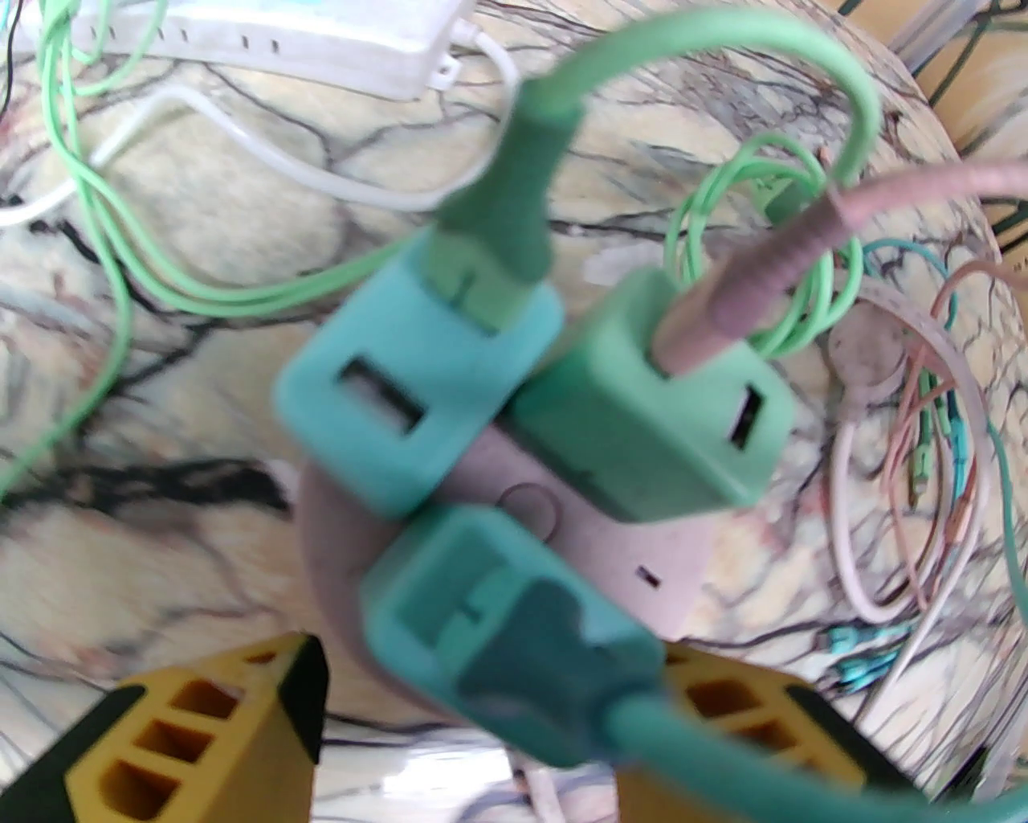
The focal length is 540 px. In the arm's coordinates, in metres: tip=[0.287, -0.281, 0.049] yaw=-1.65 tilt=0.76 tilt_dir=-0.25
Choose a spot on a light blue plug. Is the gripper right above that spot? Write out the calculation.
Light blue plug: at (387, 395)
Going straight down, the gripper lands at: (440, 643)
Gap right in the image: about -0.012 m
Gap up in the image: about 0.040 m
Image right, in the arm's axes = (cos(yaw), sin(yaw)) = (cos(-1.65), sin(-1.65)) = (-0.079, -0.997)
Image up, in the arm's axes = (-sin(yaw), cos(yaw)) = (0.997, -0.079)
Move = gap right * image right + gap up * image up = -0.012 * (-0.079, -0.997) + 0.040 * (0.997, -0.079) = (0.041, 0.009) m
Target = tip + move = (0.287, -0.281) + (0.041, 0.009) = (0.328, -0.272) m
Length of the move = sqrt(0.041^2 + 0.009^2) = 0.042 m
Lined up (within 0.02 m)? 0.042 >= 0.02, so no
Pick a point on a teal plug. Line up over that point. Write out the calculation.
Teal plug: at (647, 444)
Going straight down, the gripper lands at: (440, 643)
Gap right in the image: about 0.026 m
Gap up in the image: about 0.033 m
Image right, in the arm's axes = (cos(yaw), sin(yaw)) = (cos(-1.65), sin(-1.65)) = (-0.079, -0.997)
Image up, in the arm's axes = (-sin(yaw), cos(yaw)) = (0.997, -0.079)
Move = gap right * image right + gap up * image up = 0.026 * (-0.079, -0.997) + 0.033 * (0.997, -0.079) = (0.031, -0.029) m
Target = tip + move = (0.287, -0.281) + (0.031, -0.029) = (0.318, -0.310) m
Length of the move = sqrt(0.031^2 + (-0.029)^2) = 0.042 m
Already lined up (within 0.02 m)? 0.042 >= 0.02, so no
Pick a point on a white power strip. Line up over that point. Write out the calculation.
White power strip: at (373, 47)
Going straight down, the gripper lands at: (440, 643)
Gap right in the image: about -0.022 m
Gap up in the image: about 0.166 m
Image right, in the arm's axes = (cos(yaw), sin(yaw)) = (cos(-1.65), sin(-1.65)) = (-0.079, -0.997)
Image up, in the arm's axes = (-sin(yaw), cos(yaw)) = (0.997, -0.079)
Move = gap right * image right + gap up * image up = -0.022 * (-0.079, -0.997) + 0.166 * (0.997, -0.079) = (0.167, 0.009) m
Target = tip + move = (0.287, -0.281) + (0.167, 0.009) = (0.454, -0.272) m
Length of the move = sqrt(0.167^2 + 0.009^2) = 0.167 m
Already lined up (within 0.02 m)? 0.167 >= 0.02, so no
